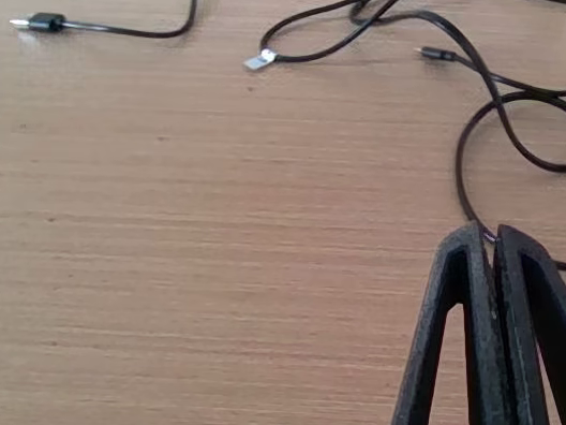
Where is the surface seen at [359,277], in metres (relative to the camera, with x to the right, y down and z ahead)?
(0.034, 0.028, 0.301)

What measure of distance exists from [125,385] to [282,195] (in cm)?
11.4

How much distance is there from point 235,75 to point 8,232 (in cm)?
14.7

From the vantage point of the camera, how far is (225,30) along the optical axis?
448mm

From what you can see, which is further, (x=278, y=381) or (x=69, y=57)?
(x=69, y=57)

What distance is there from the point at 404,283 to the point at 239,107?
151 millimetres

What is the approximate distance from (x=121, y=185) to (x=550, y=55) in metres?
0.25

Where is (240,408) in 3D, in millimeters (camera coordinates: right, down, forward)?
(-15, 74, 264)

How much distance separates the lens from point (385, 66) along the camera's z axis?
0.41 meters

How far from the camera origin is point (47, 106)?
16.32 inches

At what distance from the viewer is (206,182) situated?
0.36 meters

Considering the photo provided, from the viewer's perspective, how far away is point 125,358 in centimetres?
28.9

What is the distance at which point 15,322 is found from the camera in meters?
0.31

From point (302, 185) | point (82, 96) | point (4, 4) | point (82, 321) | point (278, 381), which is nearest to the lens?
point (278, 381)

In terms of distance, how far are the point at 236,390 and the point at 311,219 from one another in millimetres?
93

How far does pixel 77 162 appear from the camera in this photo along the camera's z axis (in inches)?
14.88

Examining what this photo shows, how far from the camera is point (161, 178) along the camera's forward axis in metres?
0.36

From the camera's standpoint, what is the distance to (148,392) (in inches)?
10.86

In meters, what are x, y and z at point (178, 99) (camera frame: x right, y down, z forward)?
(-0.054, -0.061, 0.405)

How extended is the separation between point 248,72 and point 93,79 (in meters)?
0.09

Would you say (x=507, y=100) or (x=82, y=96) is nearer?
(x=507, y=100)

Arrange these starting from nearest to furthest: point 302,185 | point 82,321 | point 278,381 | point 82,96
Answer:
point 278,381
point 82,321
point 302,185
point 82,96

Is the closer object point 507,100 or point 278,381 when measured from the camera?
point 278,381
